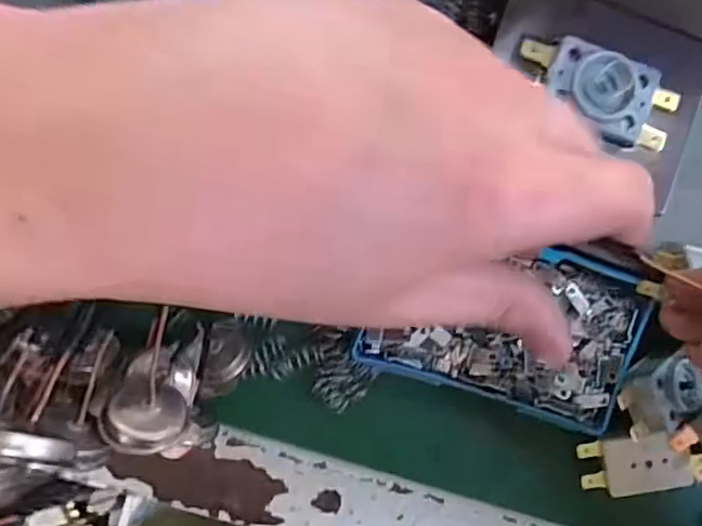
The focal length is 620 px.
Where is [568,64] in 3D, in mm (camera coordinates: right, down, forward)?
(75, -69, 203)

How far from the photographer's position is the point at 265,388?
0.968 ft

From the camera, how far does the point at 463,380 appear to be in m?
0.26

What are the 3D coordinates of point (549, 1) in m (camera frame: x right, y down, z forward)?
(0.071, -0.093, 0.210)

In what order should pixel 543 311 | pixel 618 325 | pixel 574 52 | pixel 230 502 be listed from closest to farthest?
pixel 543 311, pixel 574 52, pixel 618 325, pixel 230 502

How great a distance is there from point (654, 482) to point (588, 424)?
0.04m

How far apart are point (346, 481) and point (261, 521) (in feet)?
0.13

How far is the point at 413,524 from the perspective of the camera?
280 millimetres

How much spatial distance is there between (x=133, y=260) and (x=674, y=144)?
0.611 ft

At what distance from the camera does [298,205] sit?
0.394 feet

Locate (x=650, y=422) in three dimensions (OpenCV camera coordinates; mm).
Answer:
(129, 69, 244)

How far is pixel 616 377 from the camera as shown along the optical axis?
247 millimetres

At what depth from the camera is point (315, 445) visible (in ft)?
0.99

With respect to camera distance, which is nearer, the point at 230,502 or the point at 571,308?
the point at 571,308

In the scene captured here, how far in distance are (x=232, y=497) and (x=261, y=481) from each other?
14mm

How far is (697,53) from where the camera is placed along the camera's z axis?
0.688 feet

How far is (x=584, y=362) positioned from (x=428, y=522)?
10.4 centimetres

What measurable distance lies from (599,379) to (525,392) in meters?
0.03

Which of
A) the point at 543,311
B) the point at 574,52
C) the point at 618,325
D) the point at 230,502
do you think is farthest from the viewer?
the point at 230,502

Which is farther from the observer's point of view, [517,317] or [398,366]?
[398,366]

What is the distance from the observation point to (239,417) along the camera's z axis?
0.961 feet

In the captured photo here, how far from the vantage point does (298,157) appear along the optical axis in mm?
118

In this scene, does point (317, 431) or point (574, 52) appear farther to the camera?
point (317, 431)
